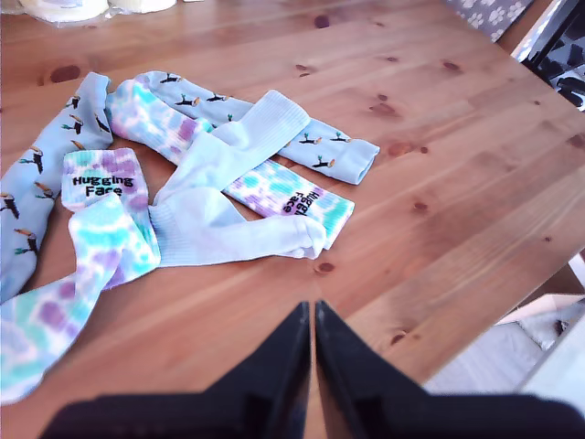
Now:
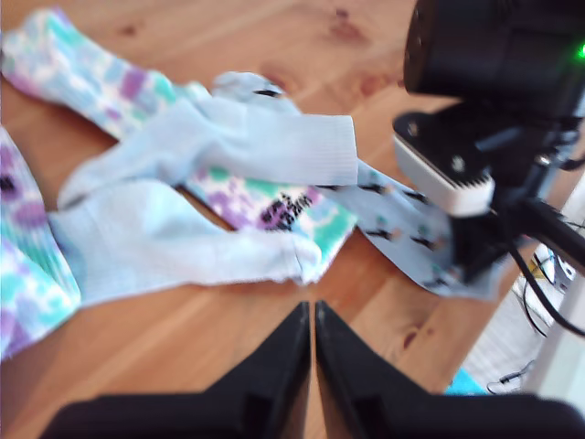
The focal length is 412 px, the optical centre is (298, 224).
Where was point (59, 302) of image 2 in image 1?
[147, 258]
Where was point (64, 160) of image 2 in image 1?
[166, 176]
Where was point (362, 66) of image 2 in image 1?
[392, 135]
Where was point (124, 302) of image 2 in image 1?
[187, 269]
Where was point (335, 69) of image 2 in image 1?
[370, 136]
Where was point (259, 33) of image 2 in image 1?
[314, 107]
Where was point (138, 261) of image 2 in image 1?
[200, 241]
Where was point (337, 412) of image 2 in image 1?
on the gripper
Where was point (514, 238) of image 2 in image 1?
moved
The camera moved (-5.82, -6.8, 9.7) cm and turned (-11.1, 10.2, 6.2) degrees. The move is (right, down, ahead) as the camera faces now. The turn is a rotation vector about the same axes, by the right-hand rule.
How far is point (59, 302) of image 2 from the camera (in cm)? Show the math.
Same point in image 1: (147, 258)
Lens distortion: small
Without the rotation = (147, 258) rotated by (11.1, -10.2, -6.2) degrees = (58, 199)
Disparity in y = 199 - 302 = -103 px
Pixels from centre = 199 - 224 = -25 px
Depth = (focal length × move down - pixels from centre × move ahead) / disparity = (412 × (-6.8) - (-25) × 9.7) / (-103) = (-2801.6 - (-242.5)) / (-103) = -2559.1 / (-103) = 24.8 cm
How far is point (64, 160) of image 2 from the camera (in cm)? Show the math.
Same point in image 1: (166, 176)
Lens distortion: small
Without the rotation = (166, 176) rotated by (11.1, -10.2, -6.2) degrees = (62, 106)
Disparity in y = 106 - 160 = -54 px
Pixels from centre = 106 - 224 = -118 px
Depth = (focal length × move down - pixels from centre × move ahead) / disparity = (412 × (-6.8) - (-118) × 9.7) / (-54) = (-2801.6 - (-1144.6)) / (-54) = -1657 / (-54) = 30.7 cm
